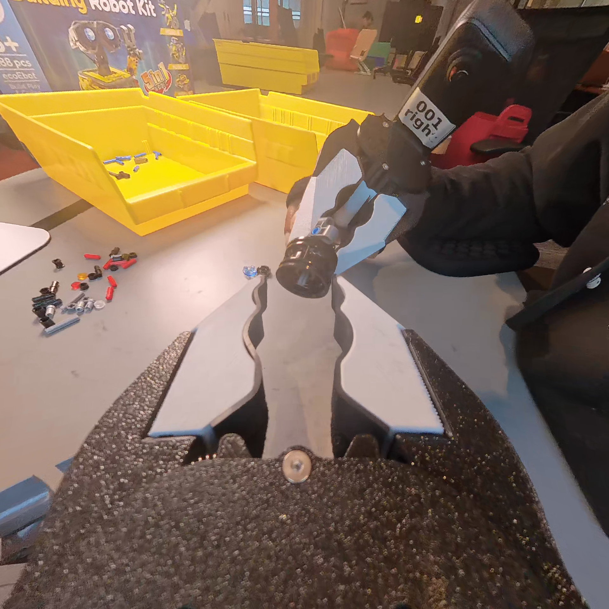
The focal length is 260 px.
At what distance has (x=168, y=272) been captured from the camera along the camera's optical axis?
281mm

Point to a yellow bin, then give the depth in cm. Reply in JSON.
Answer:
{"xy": [184, 197], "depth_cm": 31.9}

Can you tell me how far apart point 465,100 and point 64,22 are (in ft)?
1.885

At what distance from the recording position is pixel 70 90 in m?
0.413

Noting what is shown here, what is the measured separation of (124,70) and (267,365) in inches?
23.33

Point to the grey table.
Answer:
(161,343)

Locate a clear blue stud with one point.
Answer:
(249, 272)

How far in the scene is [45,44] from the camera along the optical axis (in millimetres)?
372

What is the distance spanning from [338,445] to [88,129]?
0.602 m

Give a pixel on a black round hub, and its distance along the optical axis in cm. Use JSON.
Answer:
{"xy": [304, 270], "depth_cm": 12.8}

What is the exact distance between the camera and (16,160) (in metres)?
1.588

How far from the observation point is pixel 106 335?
0.219 m

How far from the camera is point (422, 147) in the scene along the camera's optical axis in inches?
8.47

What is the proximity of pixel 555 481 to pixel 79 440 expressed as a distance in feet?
1.019

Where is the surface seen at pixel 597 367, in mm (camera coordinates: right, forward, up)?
(192, 167, -41)

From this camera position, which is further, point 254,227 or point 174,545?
point 254,227

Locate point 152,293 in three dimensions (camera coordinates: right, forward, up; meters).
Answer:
(-0.152, 0.257, 0.011)

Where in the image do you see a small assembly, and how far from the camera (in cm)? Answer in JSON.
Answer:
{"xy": [329, 227], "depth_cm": 14.3}

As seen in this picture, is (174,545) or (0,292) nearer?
(174,545)

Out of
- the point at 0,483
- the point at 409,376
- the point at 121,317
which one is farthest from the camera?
the point at 121,317

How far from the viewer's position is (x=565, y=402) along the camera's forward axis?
0.185 meters

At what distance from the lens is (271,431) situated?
0.579 feet
